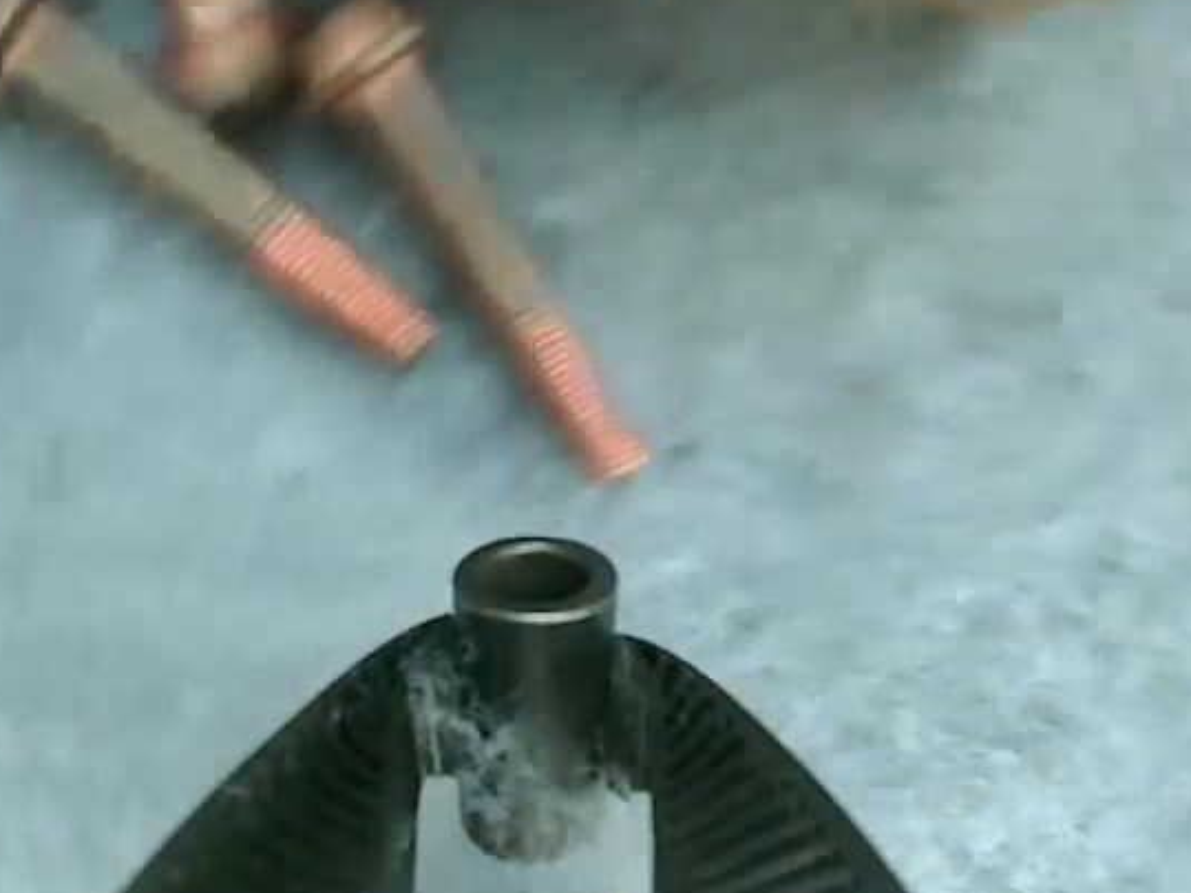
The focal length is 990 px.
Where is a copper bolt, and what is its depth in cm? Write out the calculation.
Location: (363, 69)
Edges: (332, 16), (595, 374)
Span in pixels = √((595 - 332)² + (374 - 16)²) = 444 px
Actual span ≈ 6.0 cm
Depth = focal length × actual span / span in pixels = 990 × 6.0 / 444 = 13.4 cm
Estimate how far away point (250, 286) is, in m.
0.148
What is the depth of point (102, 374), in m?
0.152
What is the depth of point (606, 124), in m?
0.141
